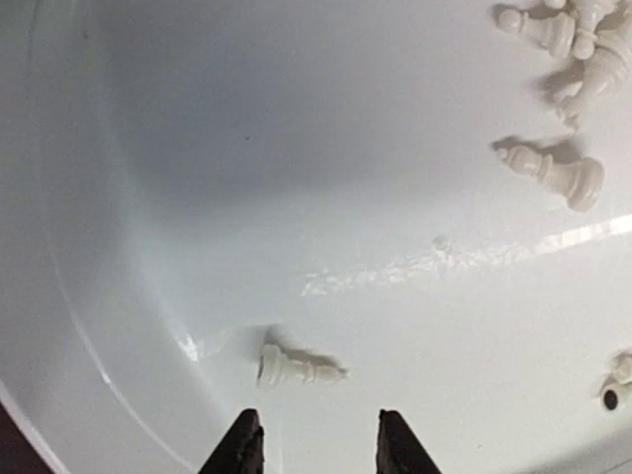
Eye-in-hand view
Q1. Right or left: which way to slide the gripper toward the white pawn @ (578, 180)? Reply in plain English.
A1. The answer is right.

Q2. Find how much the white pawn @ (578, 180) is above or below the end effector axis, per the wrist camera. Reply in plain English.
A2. The white pawn @ (578, 180) is 4.1 cm up.

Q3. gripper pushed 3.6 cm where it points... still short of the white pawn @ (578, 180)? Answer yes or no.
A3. yes

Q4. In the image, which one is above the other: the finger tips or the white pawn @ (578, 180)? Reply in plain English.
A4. In the image, the white pawn @ (578, 180) is above the finger tips.

